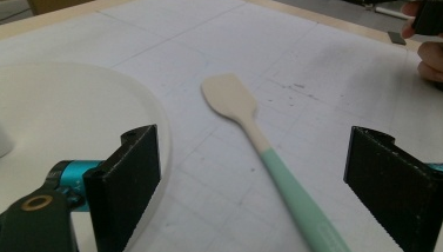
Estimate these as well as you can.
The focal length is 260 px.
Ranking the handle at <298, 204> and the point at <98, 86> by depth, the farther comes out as the point at <98, 86>.
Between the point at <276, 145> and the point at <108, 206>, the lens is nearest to the point at <108, 206>.
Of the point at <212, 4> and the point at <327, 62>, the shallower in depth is the point at <327, 62>.
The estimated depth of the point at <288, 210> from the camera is 6.1 in.
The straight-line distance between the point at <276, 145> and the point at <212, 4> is 12.0 in.
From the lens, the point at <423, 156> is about 7.7 in away.
